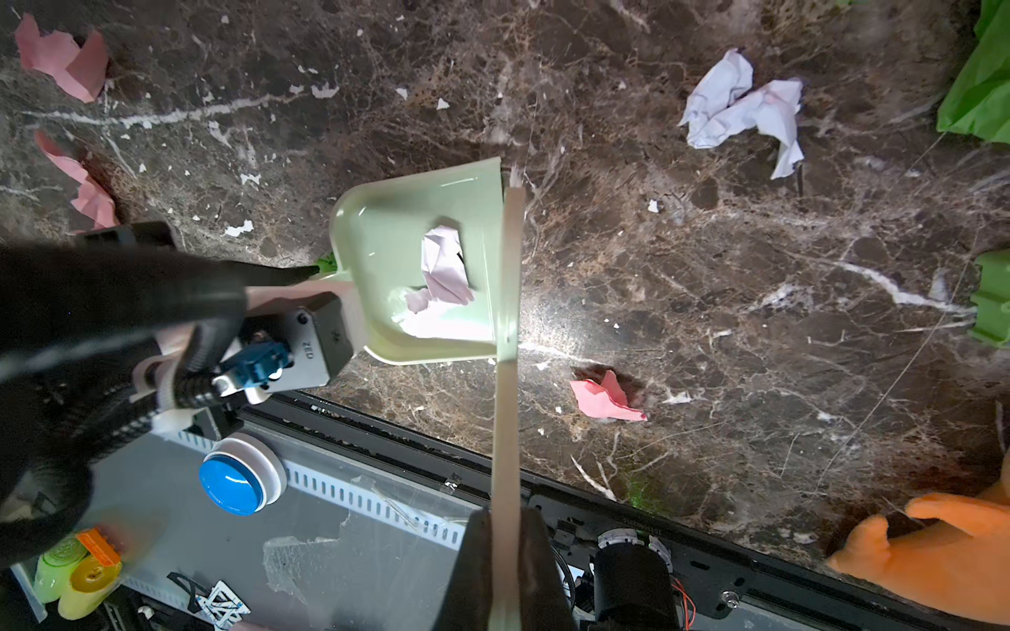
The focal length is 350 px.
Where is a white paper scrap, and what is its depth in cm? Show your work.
Location: (443, 270)
Edges: (427, 233), (440, 302)
Span in the image = √((440 - 427)² + (302 - 233)²) = 70 px
Real span ≈ 4.8 cm
Depth = focal length · real span / span in the image = 350 · 4.8 / 70 = 24.0 cm
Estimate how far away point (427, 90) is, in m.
0.229
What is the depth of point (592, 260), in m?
0.245
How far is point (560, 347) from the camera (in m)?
0.274
